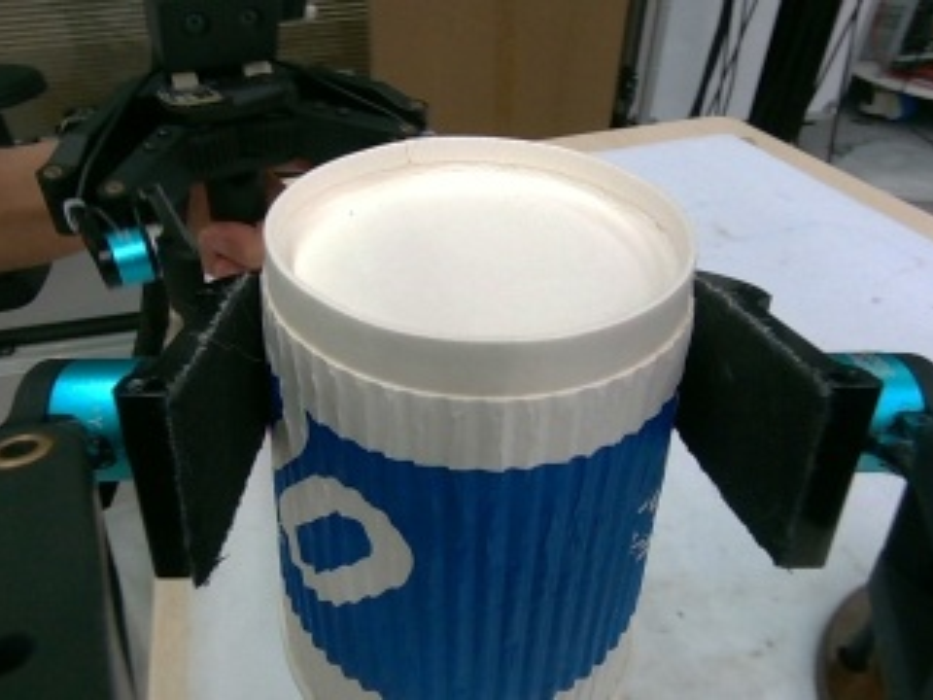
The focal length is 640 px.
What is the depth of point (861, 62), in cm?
246.7
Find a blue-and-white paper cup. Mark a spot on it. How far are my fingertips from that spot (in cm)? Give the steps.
Where the fingertips would meet: pixel (466, 397), depth ≈ 11.2 cm
Blue-and-white paper cup: pixel (479, 269), depth ≈ 8.3 cm
Ahead = object depth - fingertip depth = 8.3 - 11.2 = -2.9 cm
Right of the fingertips ≈ -0.1 cm
Down from the fingertips ≈ -1.9 cm
Distance = √(ahead² + right² + down²) = √((-2.9)² + (-0.1)² + (-1.9)²) = 3.5 cm
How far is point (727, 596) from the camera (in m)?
0.240
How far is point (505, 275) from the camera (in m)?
0.081
